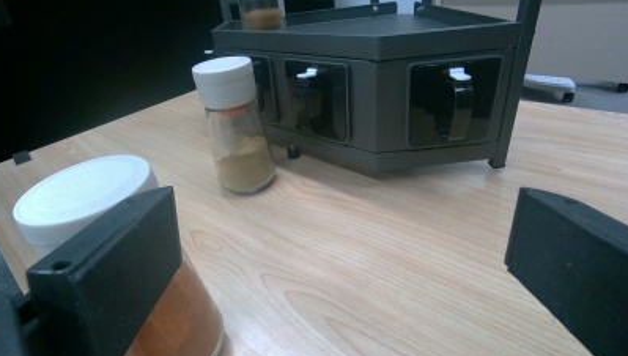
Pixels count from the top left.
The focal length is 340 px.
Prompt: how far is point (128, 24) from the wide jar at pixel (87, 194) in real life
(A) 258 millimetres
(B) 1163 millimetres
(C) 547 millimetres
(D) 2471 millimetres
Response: B

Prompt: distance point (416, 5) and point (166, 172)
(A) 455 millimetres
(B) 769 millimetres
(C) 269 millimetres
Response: A

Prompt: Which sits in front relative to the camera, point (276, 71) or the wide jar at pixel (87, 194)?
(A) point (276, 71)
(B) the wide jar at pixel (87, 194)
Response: B

